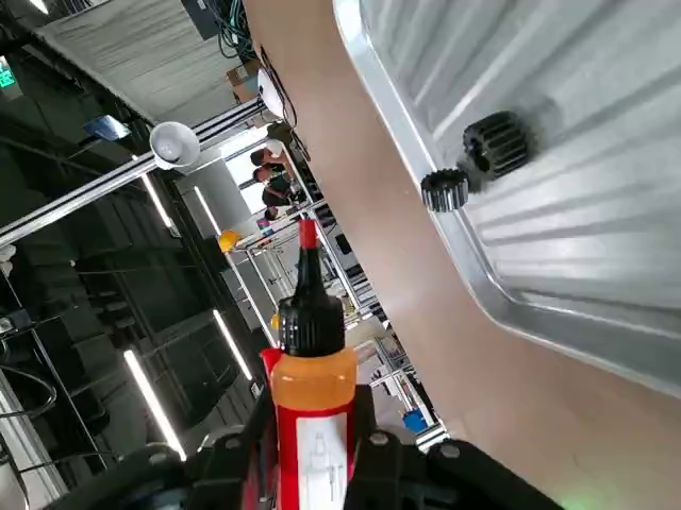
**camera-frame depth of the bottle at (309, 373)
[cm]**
12.2

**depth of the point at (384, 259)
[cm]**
65.2

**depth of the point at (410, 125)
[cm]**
22.8

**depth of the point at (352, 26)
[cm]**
22.4

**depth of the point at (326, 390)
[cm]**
12.1

